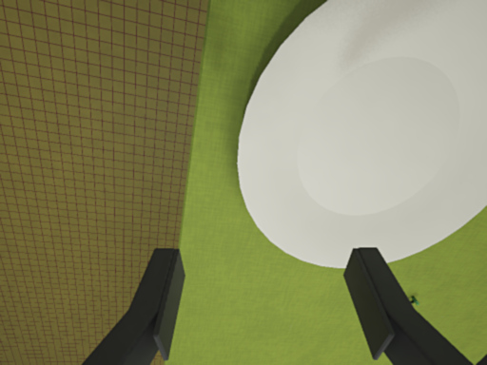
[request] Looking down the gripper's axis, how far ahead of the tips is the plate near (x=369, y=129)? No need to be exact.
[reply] 14 centimetres
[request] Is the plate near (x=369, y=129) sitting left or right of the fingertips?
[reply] right
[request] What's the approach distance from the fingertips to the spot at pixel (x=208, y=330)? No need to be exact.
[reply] 9 centimetres
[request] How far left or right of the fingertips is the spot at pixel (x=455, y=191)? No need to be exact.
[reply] right 21 centimetres
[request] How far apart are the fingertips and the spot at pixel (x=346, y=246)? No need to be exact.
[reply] 19 centimetres
